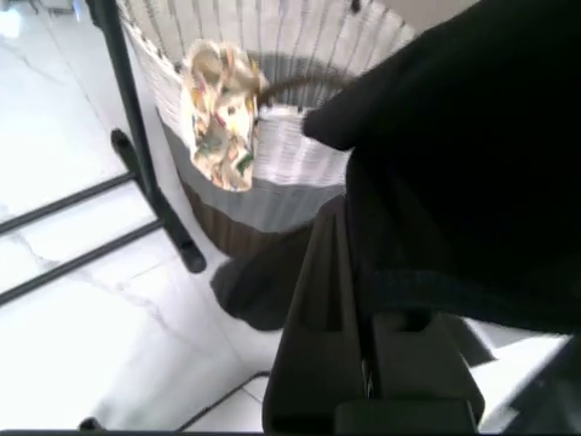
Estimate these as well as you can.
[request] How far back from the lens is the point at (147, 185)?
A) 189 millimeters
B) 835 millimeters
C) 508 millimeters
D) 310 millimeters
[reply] B
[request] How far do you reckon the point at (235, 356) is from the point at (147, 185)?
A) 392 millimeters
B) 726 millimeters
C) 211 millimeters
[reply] A
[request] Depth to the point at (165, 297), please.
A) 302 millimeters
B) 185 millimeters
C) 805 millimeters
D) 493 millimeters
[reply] C
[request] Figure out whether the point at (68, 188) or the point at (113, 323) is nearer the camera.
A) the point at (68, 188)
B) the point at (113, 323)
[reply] B
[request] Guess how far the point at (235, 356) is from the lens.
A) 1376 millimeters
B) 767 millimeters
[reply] B
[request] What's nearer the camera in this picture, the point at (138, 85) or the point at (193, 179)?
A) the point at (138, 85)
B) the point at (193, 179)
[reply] B
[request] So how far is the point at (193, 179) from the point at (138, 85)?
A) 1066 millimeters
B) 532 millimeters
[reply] B
